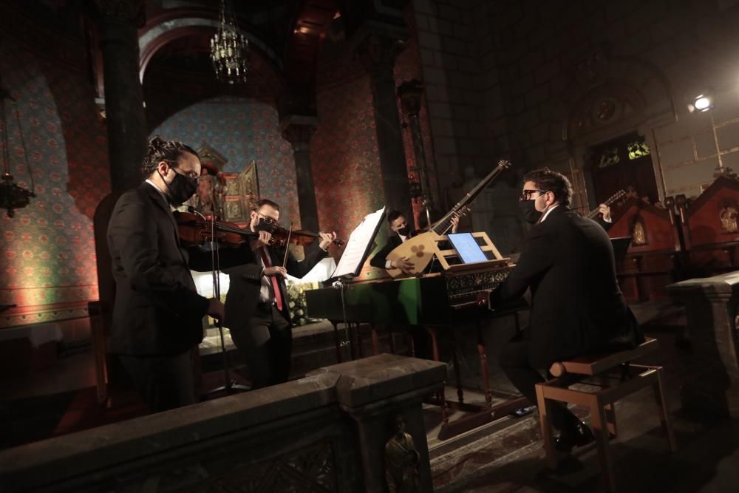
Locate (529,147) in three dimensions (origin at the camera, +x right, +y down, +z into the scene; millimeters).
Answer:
(3661, -2266, 9578)

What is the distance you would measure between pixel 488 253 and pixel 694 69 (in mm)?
6721

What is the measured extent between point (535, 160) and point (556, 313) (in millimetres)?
8206

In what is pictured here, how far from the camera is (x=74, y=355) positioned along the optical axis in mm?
7281

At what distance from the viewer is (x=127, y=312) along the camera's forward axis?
5.56 ft

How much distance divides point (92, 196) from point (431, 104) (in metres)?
7.55

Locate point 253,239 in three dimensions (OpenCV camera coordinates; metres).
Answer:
(-0.84, -0.05, 3.03)

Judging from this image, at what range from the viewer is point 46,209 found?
317 inches

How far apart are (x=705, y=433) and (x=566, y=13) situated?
8879 millimetres

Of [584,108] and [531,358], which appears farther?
[584,108]

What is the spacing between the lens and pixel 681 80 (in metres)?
7.16

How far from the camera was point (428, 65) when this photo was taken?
9273 mm

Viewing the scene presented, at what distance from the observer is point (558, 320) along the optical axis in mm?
2111

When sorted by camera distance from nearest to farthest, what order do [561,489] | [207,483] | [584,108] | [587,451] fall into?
[207,483] → [561,489] → [587,451] → [584,108]

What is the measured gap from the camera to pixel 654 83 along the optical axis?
7.53 metres

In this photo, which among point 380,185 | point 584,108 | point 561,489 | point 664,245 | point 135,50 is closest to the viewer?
point 561,489

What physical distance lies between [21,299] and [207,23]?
266 inches

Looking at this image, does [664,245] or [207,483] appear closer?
[207,483]

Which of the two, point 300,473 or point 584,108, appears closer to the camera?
point 300,473

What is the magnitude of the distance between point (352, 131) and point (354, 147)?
17.6 inches

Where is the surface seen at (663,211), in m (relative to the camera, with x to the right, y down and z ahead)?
(4.21, -0.50, 5.99)

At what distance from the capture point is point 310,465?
1.30 metres

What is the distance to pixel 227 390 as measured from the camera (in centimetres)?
350
